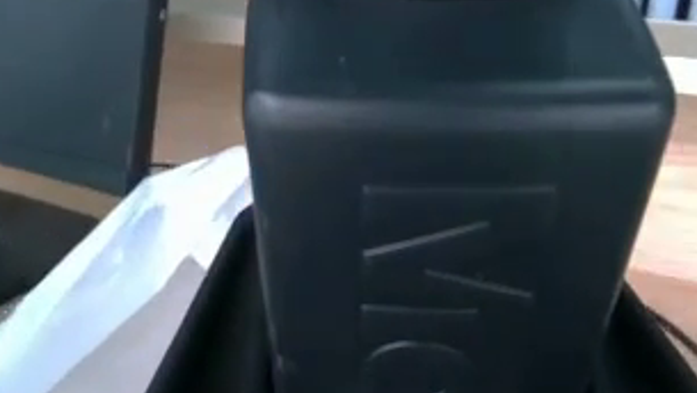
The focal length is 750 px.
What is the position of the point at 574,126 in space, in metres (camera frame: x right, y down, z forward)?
(0.017, -0.005, 0.056)

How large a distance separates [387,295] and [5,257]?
530 millimetres

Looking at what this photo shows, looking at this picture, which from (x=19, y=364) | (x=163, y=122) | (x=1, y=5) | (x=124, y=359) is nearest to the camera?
(x=19, y=364)

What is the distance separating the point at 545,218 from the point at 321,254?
19 millimetres

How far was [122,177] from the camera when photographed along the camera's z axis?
15.02 inches

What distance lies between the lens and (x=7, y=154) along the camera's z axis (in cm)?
42.2

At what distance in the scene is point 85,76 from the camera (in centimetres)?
38.6

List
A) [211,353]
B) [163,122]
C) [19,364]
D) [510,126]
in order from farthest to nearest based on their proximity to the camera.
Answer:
[163,122], [19,364], [211,353], [510,126]

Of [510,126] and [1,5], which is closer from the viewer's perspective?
[510,126]

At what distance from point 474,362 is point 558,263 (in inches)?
0.59

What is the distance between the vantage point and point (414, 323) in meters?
0.071

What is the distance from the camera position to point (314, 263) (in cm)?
6.6

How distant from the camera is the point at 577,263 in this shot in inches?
2.58

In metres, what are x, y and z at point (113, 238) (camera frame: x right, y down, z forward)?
(-0.092, 0.017, 0.292)

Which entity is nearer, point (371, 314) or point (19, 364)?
point (371, 314)

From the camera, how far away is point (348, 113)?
5.7cm

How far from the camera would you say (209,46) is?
0.597 metres

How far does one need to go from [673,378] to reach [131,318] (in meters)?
0.260

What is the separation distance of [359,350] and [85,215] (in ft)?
1.875

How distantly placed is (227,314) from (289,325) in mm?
27

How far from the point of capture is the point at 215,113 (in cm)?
62.4

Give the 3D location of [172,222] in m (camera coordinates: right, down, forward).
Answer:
(-0.072, 0.011, 0.307)

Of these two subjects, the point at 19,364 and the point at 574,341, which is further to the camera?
the point at 19,364
